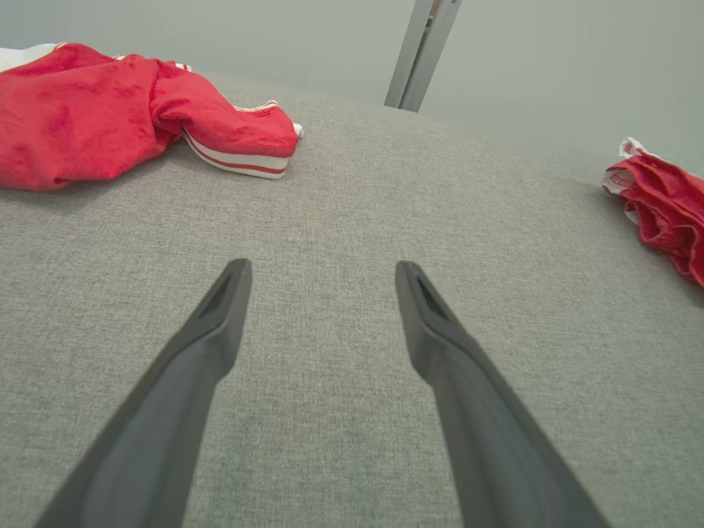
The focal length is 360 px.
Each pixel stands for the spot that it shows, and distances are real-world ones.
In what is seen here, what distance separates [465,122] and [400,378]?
0.734 meters

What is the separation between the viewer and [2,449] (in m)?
0.119

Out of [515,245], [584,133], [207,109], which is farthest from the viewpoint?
[584,133]

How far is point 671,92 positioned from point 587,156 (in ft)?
1.713

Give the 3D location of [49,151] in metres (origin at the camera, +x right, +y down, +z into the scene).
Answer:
(-0.164, -0.061, 0.175)

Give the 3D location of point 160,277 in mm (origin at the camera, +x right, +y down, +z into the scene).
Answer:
(-100, 7, 179)

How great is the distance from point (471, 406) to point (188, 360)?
0.055 meters

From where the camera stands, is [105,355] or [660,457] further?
[660,457]

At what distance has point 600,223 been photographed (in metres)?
0.329

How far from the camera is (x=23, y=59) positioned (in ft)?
0.949

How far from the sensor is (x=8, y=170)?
17.0 centimetres

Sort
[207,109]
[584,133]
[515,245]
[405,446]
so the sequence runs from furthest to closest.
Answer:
[584,133]
[515,245]
[207,109]
[405,446]

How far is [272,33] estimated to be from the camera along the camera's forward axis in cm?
63.1

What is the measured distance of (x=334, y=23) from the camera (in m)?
0.632

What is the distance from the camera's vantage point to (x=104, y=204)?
200mm

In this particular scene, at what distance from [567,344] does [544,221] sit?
0.121 metres

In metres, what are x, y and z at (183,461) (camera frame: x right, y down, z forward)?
(-0.031, 0.036, 0.063)

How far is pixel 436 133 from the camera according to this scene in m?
0.397

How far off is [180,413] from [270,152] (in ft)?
0.668

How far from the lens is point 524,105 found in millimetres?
772

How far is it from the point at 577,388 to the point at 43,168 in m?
0.311

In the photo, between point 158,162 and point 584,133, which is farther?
point 584,133

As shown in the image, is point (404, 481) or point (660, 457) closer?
point (404, 481)
